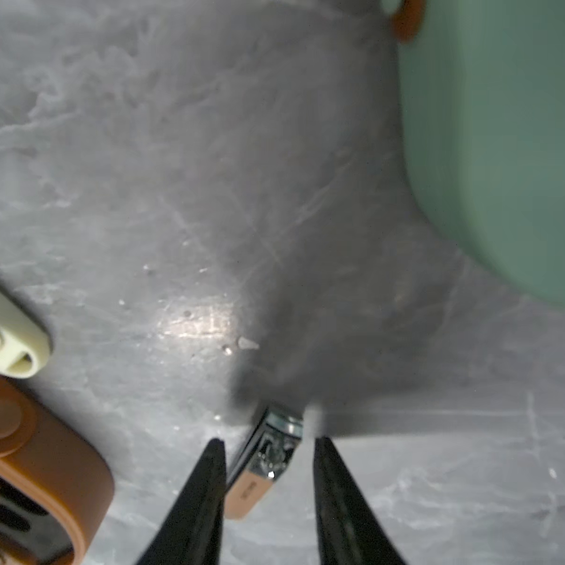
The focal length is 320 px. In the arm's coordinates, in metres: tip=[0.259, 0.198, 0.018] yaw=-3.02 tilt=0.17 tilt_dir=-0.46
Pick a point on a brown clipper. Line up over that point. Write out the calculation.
Brown clipper: at (254, 484)
Spot straight below the gripper: (257, 432)
Error right in the image ≈ 0.000 m
Error up in the image ≈ -0.020 m
Image right, in the arm's axes = (cos(yaw), sin(yaw)) = (cos(-3.02), sin(-3.02)) = (-0.993, -0.121)
Image up, in the arm's axes = (-sin(yaw), cos(yaw)) = (0.121, -0.993)
Move = error right × image right + error up × image up = 0.000 × (-0.993, -0.121) + (-0.020) × (0.121, -0.993) = (-0.002, 0.020) m
New position = tip + move = (0.259, 0.198) + (-0.002, 0.020) = (0.257, 0.218) m
Length of the move = √((-0.002)² + 0.020²) = 0.02010 m
Already lined up (within 0.02 m)? 0.02010 ≥ 0.02, so no
